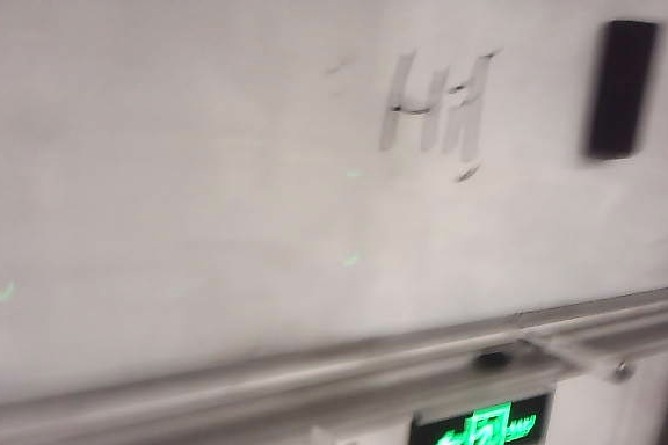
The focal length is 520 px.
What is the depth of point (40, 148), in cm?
30.8
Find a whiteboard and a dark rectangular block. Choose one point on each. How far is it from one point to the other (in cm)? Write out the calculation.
Whiteboard: at (198, 174), depth ≈ 35.7 cm
Dark rectangular block: at (622, 88), depth ≈ 50.0 cm
Offset across the image ≈ 37.6 cm
Depth offset = 50.0 - 35.7 = 14.3 cm
Straight-line distance = sqrt(offset across the image^2 + depth offset^2) = sqrt(37.6^2 + 14.3^2) = 40.2 cm
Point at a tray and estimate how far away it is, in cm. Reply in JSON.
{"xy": [198, 417], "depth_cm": 41.3}
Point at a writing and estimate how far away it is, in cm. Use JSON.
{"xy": [436, 104], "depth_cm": 42.9}
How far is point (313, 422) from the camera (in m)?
0.430
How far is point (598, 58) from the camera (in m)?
0.499
